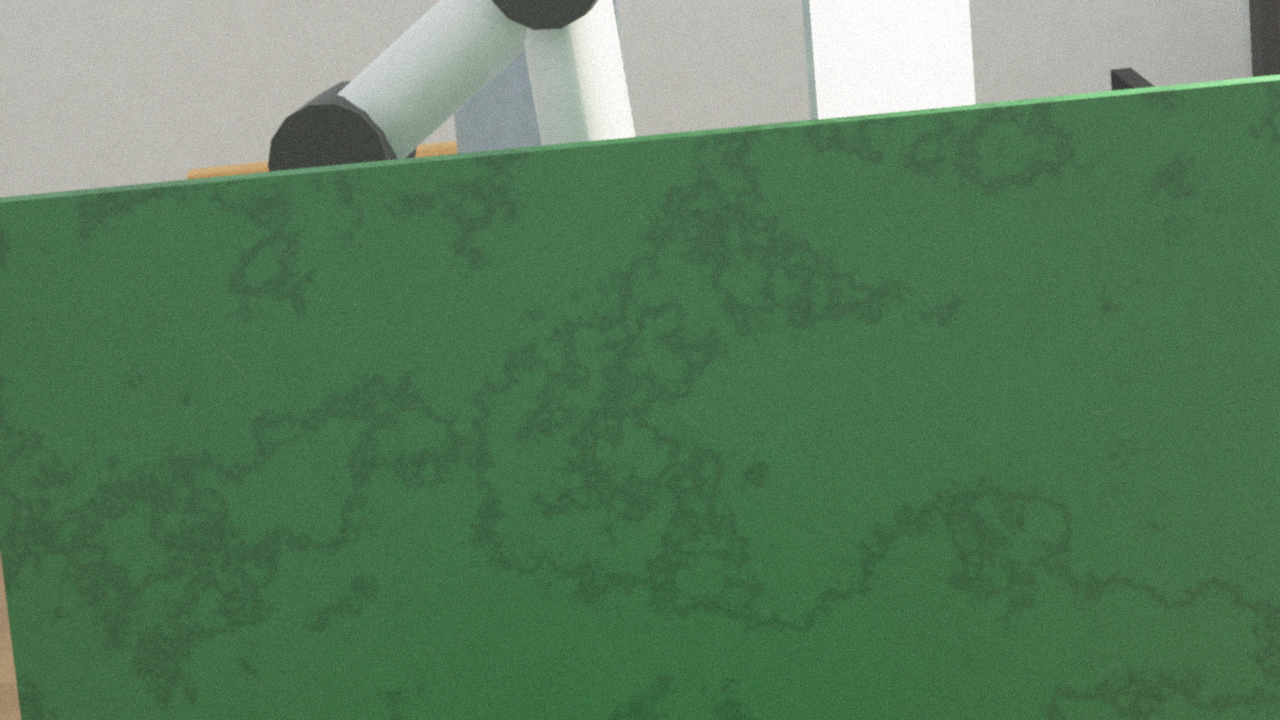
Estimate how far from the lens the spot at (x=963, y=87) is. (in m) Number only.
3.35

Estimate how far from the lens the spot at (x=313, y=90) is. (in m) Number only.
6.71

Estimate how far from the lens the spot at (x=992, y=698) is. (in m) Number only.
2.96

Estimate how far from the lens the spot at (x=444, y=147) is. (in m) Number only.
5.32

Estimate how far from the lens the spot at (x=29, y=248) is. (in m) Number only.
2.83

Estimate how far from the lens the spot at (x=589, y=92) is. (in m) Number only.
3.17

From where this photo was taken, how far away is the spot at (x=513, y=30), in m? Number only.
3.18

